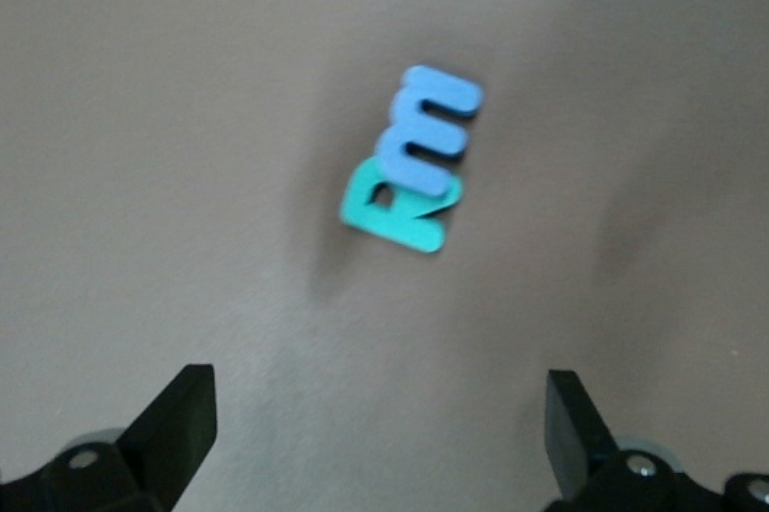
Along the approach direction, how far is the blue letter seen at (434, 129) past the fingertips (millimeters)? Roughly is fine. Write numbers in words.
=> Thirteen millimetres
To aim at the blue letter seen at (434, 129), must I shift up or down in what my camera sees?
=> Up
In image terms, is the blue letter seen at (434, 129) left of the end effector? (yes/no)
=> No
